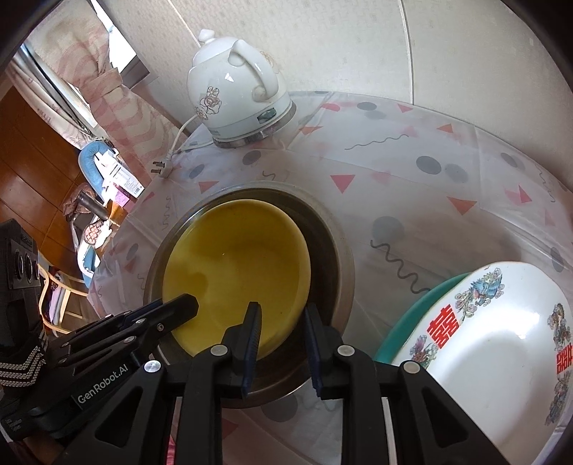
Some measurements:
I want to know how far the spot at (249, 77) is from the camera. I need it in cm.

I'd estimate 22.3 cm.

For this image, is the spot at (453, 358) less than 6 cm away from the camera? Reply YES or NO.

NO

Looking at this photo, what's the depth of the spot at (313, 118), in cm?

Roughly 28.6 cm.

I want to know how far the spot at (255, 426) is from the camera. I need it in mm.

Approximately 141 mm.

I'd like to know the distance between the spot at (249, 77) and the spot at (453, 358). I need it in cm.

Around 35.9 cm, point to point.

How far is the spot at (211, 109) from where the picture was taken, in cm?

That's 25.5 cm.

